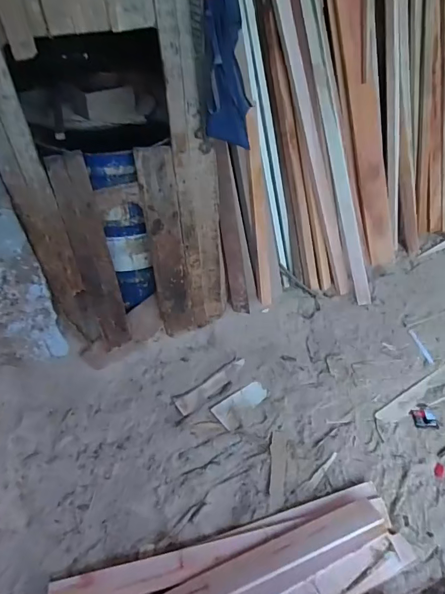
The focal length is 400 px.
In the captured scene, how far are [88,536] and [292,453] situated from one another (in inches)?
32.65

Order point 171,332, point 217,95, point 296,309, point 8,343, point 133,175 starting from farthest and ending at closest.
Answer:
point 296,309, point 171,332, point 8,343, point 133,175, point 217,95

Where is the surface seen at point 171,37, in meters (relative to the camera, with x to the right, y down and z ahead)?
(-0.146, -0.737, 1.124)

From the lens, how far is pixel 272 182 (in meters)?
2.027

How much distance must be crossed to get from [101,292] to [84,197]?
40.4 cm

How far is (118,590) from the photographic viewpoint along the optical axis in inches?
51.01

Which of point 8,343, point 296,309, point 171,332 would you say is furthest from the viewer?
point 296,309

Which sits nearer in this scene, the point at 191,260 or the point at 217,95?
the point at 217,95

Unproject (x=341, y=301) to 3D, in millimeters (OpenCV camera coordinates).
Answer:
(651, 23, 2167)

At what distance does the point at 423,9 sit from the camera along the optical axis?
81.48 inches

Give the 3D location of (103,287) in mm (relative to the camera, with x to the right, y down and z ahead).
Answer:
(-470, -36, 1558)

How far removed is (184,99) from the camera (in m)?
1.255

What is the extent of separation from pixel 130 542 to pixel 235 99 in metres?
1.574

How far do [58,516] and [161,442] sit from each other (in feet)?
1.509

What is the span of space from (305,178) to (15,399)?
1709 millimetres

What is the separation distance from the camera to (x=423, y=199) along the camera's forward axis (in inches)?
99.54

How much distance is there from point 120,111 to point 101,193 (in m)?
0.385

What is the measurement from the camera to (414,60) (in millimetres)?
2152

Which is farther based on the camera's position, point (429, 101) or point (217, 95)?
point (429, 101)

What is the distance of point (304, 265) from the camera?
2196 millimetres

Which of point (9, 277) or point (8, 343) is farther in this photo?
point (8, 343)

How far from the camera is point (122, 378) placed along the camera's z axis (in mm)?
1799

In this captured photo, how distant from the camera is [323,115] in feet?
6.175
